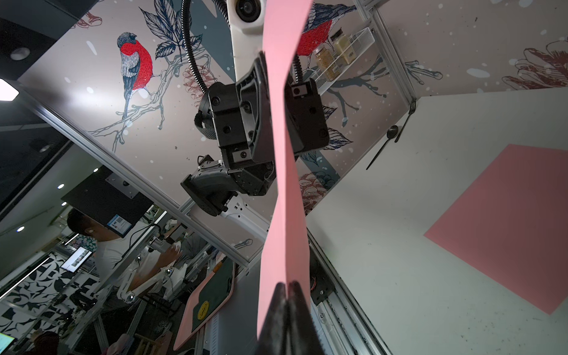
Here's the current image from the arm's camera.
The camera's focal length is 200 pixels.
Question: In the actual world, pixel (95,148) is how far from pixel (470,76)?
1: 151.4 inches 2: 266.5 inches 3: 48.8 inches 4: 86.0 inches
Answer: 3: 48.8 inches

Question: How far off is pixel (525,171) from whoever took this picture?
1: 17.0 inches 2: 8.1 inches
Answer: 1: 17.0 inches

Question: Judging by depth only, is pixel (152,154) nearer to the viewer than pixel (522,291)?
1: Yes 2: No
Answer: 2: No

Question: Quick one: depth of pixel (210,205)?
1: 12.2 inches 2: 18.3 inches
Answer: 2: 18.3 inches

Question: From the camera, how far is pixel (388,52)?
1: 112.7 inches 2: 60.6 inches 3: 32.5 inches
Answer: 3: 32.5 inches

Question: How far does pixel (210,205) sit from pixel (522,291)?
1: 3.7 inches 2: 22.9 inches 3: 12.4 inches 4: 6.8 inches
Answer: 2: 22.9 inches

Question: Tell me the distance from the viewpoint to pixel (470,76).
1: 5.8 inches 2: 26.7 inches 3: 57.4 inches 4: 12.5 inches
Answer: 2: 26.7 inches

Question: Is it more than 14 inches from the camera to pixel (95,148)?
1: No 2: Yes
Answer: 2: Yes

